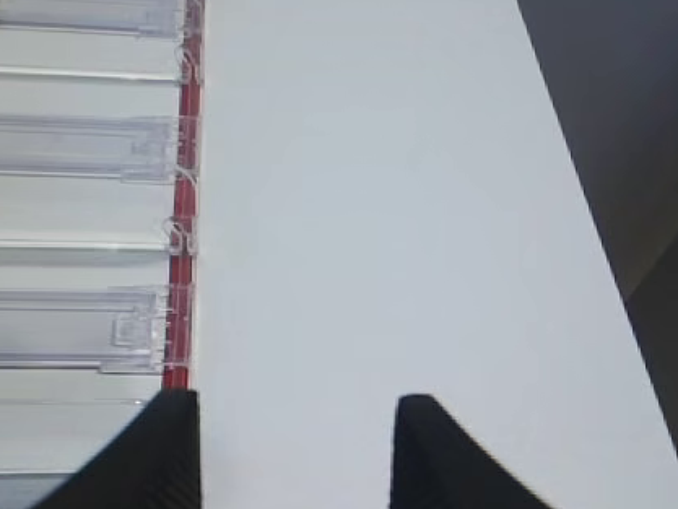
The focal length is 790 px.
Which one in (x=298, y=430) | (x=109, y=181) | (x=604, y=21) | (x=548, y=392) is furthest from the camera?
(x=604, y=21)

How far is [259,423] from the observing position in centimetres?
31.2

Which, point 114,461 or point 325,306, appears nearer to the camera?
point 114,461

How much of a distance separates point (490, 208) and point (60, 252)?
0.680ft

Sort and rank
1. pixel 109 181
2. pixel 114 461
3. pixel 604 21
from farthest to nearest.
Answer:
pixel 604 21 > pixel 109 181 > pixel 114 461

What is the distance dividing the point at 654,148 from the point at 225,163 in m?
0.58

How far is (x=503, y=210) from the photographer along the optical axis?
0.40 meters

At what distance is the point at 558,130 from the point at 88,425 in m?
0.29

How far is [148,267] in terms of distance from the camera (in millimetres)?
350

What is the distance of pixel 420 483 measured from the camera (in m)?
0.10

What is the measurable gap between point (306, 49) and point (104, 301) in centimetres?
20.2

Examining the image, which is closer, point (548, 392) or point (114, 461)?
point (114, 461)

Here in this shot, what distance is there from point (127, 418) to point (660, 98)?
2.127ft

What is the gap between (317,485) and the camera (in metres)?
0.30

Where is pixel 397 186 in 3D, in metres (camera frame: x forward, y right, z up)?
(0.403, 0.029, 0.034)

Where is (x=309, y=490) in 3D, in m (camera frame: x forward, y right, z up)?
(0.298, -0.011, -0.089)

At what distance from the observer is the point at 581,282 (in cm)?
38.2

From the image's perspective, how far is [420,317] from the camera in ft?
1.17

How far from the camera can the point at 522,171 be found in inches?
16.63

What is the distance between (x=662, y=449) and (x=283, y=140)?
22.7cm

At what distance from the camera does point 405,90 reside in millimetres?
449

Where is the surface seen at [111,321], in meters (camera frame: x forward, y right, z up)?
(0.330, -0.096, -0.028)

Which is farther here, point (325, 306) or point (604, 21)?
point (604, 21)
